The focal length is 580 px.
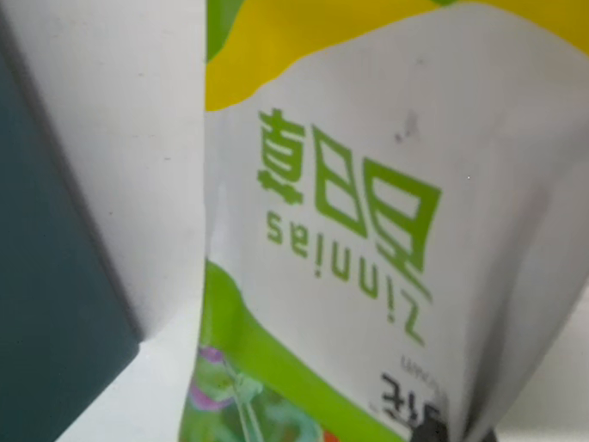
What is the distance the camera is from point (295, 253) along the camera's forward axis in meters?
0.119

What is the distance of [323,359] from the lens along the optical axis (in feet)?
0.394

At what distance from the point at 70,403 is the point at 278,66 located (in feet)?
0.331

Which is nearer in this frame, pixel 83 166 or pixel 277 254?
pixel 277 254

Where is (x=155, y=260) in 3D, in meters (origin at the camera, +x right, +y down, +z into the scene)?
(-0.035, 0.009, 0.175)

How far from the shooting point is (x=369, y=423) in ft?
0.369

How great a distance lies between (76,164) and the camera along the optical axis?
0.564ft

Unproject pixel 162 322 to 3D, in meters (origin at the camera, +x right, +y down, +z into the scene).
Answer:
(-0.034, 0.025, 0.183)

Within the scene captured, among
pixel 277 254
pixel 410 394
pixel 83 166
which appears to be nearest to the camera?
pixel 410 394

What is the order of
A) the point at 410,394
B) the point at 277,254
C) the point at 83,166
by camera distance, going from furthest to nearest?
1. the point at 83,166
2. the point at 277,254
3. the point at 410,394

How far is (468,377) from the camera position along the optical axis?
88 millimetres

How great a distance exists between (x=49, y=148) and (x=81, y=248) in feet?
0.086

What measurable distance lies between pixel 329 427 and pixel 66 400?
7.4 cm

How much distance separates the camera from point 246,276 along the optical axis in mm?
134

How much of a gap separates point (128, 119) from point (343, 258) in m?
0.076

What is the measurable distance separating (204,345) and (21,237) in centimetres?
5.0

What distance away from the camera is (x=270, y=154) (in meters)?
0.118

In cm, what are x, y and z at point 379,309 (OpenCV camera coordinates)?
(1.6, 1.4, 10.4)

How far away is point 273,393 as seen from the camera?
5.46 inches

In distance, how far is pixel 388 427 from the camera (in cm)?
10.8
